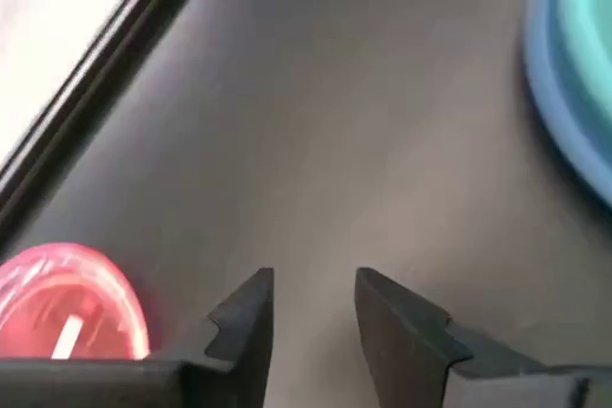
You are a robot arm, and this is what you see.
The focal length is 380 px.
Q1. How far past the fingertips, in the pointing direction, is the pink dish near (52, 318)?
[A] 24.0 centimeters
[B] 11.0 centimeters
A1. [B] 11.0 centimeters

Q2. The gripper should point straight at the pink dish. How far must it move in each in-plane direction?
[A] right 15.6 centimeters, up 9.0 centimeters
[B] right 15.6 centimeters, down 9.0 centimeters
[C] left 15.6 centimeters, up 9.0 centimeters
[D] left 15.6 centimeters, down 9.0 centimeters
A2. [D] left 15.6 centimeters, down 9.0 centimeters

